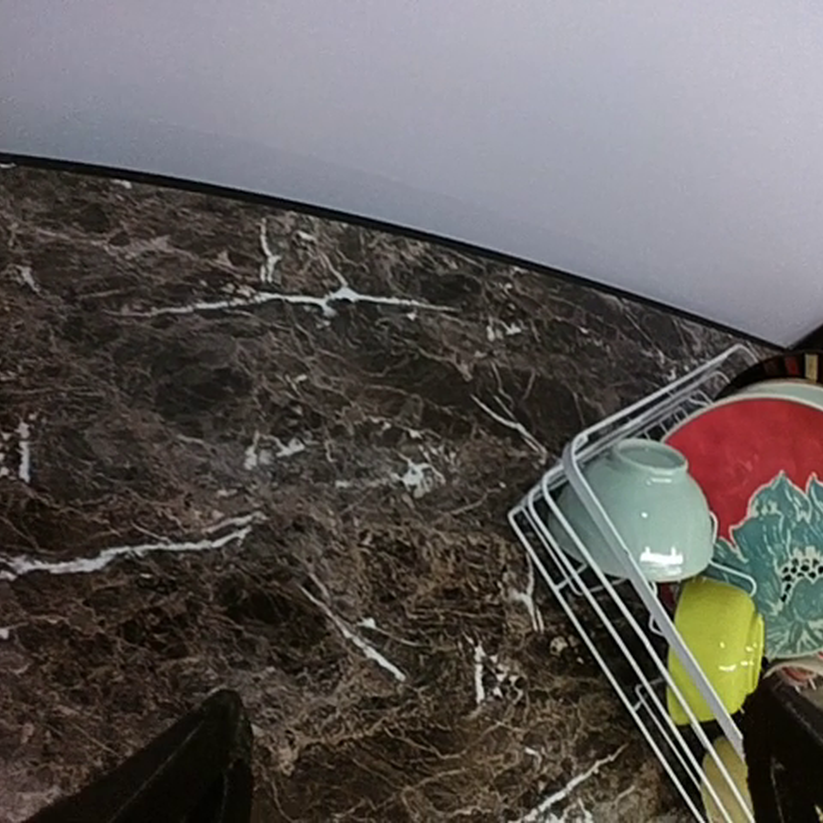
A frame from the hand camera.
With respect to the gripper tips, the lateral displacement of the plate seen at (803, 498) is 229 mm right.
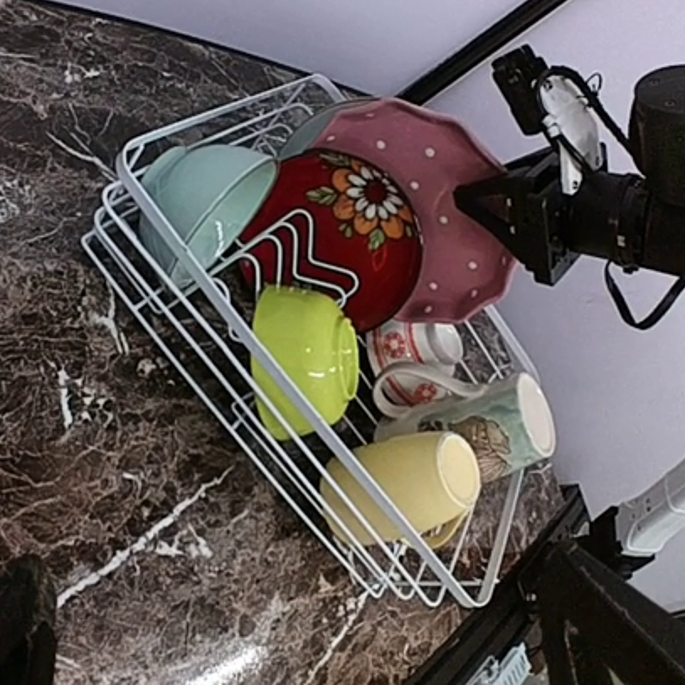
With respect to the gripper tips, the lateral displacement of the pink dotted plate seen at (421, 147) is 98 mm right.
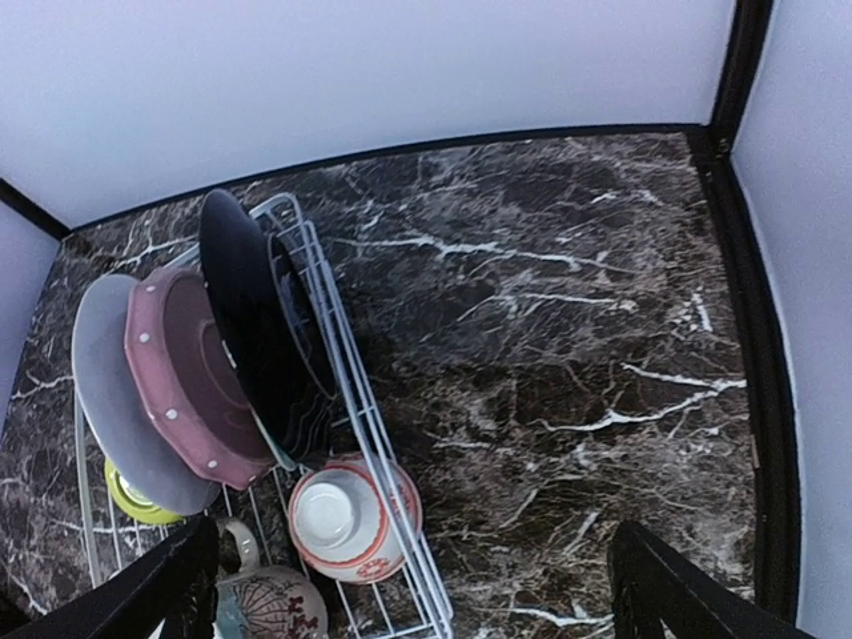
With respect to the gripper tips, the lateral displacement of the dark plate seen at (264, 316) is 94 mm left.
